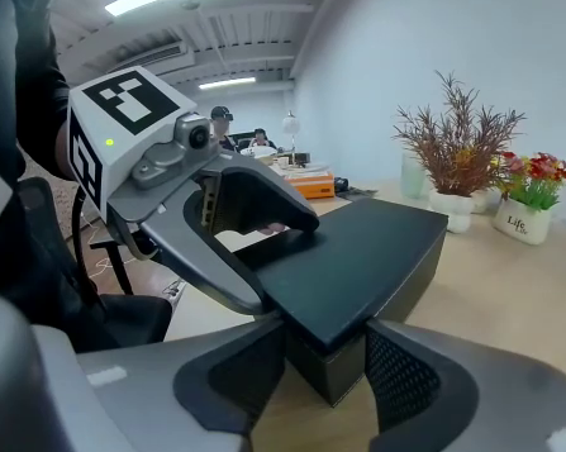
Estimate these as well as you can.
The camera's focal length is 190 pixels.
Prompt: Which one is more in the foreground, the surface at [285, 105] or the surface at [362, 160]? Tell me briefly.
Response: The nearer one is the surface at [362, 160].

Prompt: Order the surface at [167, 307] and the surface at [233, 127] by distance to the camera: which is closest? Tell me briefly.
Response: The surface at [167, 307] sits closer.

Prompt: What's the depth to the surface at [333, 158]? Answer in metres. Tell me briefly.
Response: Looks like 2.31 m.

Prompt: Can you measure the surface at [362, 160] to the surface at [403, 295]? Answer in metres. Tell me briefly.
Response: approx 1.79 m

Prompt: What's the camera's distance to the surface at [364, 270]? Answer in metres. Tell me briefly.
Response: 0.11 m or so.

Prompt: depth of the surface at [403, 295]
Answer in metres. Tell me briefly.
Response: It's 0.11 m away.

